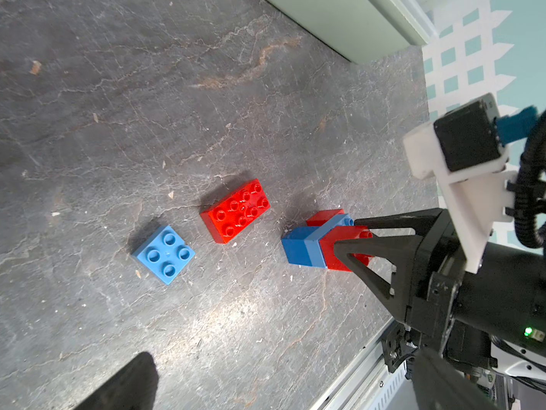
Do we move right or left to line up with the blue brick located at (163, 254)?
Left.
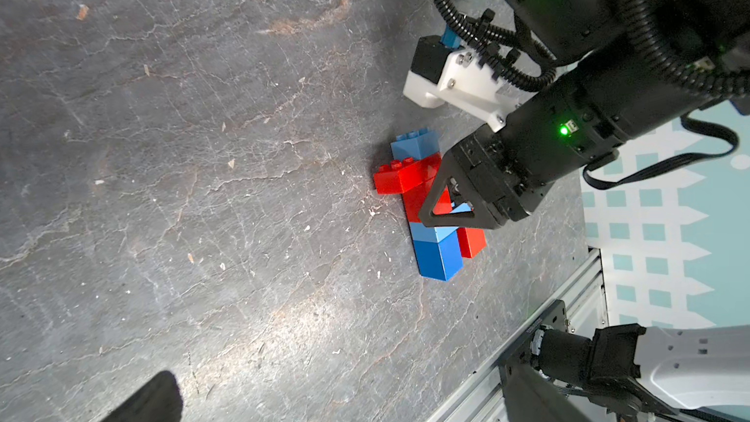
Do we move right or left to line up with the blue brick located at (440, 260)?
Right.
